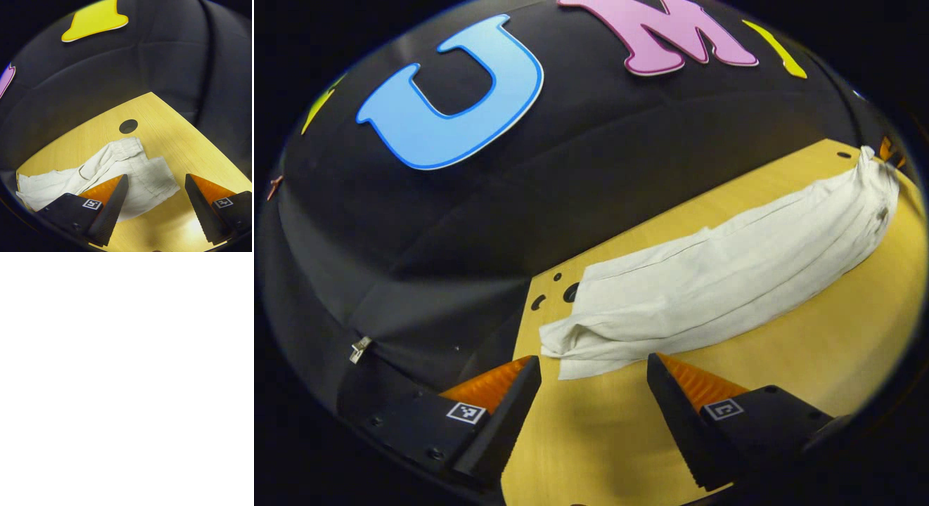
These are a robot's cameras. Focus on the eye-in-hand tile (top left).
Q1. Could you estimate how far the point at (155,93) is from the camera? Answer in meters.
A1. 0.484 m.

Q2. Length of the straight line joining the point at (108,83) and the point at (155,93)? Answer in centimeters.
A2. 22.8 cm.

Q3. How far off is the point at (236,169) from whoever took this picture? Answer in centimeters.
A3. 14.6 cm.

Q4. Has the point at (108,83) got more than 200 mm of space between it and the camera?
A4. Yes.

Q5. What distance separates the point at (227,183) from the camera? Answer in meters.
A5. 0.137 m.

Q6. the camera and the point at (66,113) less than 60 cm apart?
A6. Yes.

